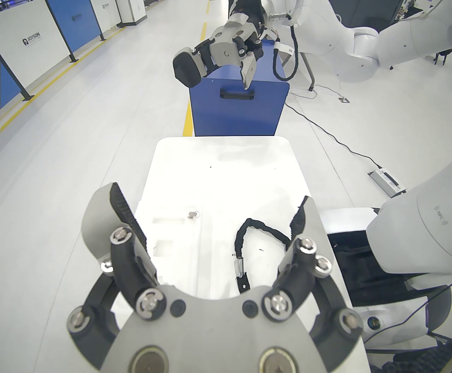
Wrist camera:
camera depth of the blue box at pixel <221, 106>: 73.9 centimetres
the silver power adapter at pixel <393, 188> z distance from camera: 127.5 centimetres
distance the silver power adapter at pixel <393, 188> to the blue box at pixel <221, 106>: 154.6 centimetres
